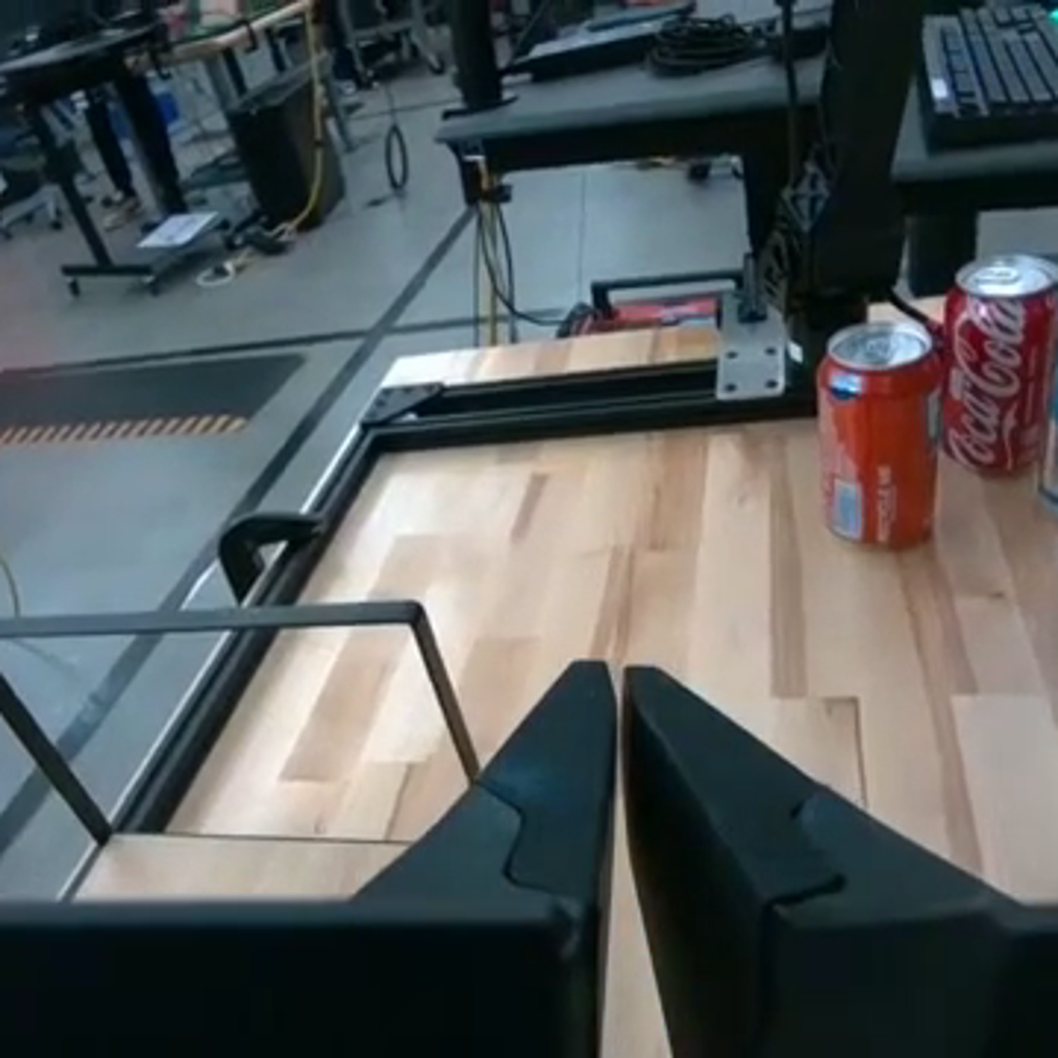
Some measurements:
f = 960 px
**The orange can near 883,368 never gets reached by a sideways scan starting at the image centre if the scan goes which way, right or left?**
left

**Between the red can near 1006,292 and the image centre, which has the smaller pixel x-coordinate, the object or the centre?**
the centre

